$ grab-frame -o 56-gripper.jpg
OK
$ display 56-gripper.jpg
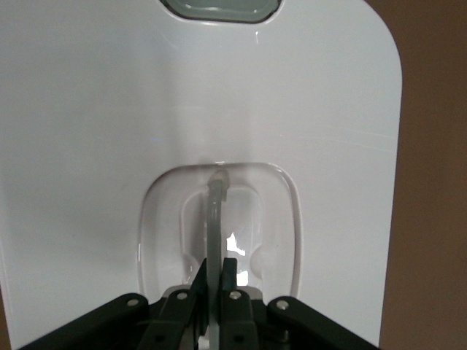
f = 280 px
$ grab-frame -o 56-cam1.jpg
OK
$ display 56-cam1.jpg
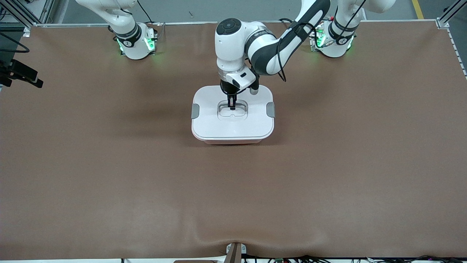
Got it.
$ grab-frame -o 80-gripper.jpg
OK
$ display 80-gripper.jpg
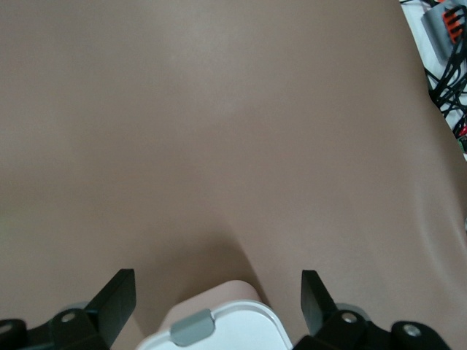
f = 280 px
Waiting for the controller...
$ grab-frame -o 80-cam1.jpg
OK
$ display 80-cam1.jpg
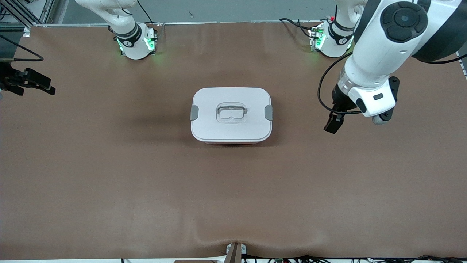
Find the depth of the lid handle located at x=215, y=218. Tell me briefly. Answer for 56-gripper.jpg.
Depth: 13.9 centimetres.
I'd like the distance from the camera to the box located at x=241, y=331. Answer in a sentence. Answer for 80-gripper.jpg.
It's roughly 41.2 centimetres from the lens.
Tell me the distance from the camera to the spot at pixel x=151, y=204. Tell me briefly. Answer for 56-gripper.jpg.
About 16.4 centimetres.
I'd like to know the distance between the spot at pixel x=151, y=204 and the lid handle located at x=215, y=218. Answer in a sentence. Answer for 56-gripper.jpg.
It's about 4.6 centimetres.
